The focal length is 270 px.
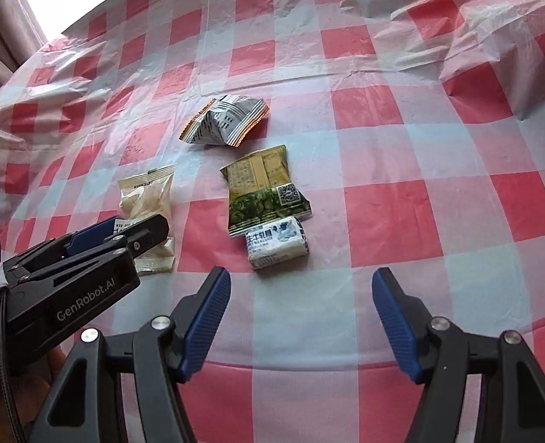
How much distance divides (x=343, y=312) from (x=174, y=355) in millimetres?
95

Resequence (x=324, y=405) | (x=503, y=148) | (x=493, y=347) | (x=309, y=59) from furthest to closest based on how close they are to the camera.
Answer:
(x=309, y=59), (x=503, y=148), (x=324, y=405), (x=493, y=347)

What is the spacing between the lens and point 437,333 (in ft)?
0.222

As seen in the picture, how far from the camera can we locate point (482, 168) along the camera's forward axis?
0.147 m

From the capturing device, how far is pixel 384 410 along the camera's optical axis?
10.3cm

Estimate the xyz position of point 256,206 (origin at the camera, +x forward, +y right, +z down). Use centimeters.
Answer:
(16.2, -0.9, -0.9)

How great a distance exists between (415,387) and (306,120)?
0.673ft

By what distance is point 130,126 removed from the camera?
0.280m

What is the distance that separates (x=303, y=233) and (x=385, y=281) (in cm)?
5.7

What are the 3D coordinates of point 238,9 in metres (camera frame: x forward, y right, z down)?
(0.287, -0.058, -0.296)

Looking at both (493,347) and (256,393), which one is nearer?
(493,347)

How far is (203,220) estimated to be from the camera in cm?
18.5

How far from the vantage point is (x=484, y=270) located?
0.119 metres

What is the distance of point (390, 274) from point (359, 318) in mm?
36

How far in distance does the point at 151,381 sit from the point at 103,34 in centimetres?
58.6

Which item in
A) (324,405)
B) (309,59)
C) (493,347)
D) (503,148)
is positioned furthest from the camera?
(309,59)

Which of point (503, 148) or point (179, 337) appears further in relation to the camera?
point (503, 148)

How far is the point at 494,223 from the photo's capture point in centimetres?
12.8

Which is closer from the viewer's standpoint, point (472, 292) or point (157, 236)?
point (472, 292)

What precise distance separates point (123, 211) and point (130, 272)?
0.107 meters

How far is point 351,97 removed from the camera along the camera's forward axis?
20.9 centimetres

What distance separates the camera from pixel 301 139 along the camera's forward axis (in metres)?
0.200

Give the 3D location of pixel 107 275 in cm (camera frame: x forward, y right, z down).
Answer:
(9.9, -7.3, 2.4)
